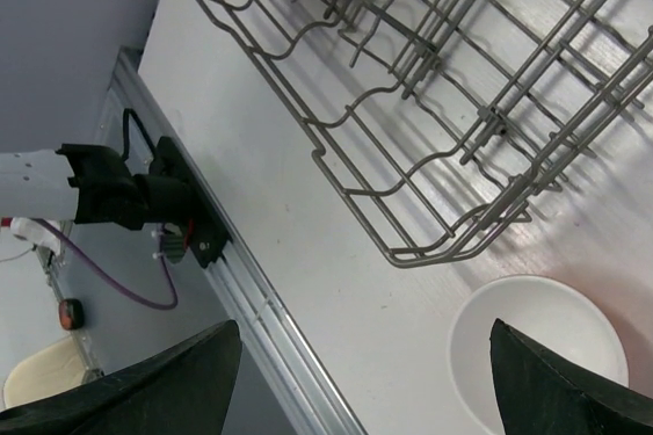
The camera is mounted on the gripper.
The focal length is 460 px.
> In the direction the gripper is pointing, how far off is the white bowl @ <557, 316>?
The white bowl @ <557, 316>: 0.108 m.
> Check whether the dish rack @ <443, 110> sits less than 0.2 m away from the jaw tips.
No.
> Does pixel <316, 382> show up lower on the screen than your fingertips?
Yes.
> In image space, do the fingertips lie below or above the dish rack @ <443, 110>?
In the image, the fingertips are below the dish rack @ <443, 110>.
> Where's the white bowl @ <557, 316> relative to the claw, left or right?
I'd say right.
